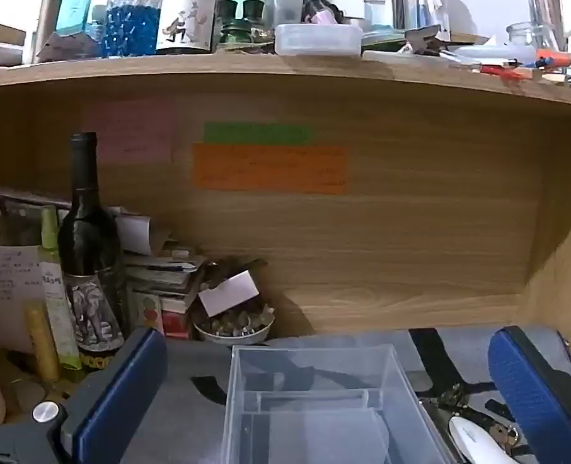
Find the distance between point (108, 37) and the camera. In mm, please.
298 millimeters
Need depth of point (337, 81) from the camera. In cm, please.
31.1 centimeters
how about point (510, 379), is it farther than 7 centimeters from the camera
yes
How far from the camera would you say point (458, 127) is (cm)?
48.7 centimeters
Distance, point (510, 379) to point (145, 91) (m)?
0.440 meters
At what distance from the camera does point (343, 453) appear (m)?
0.317 meters
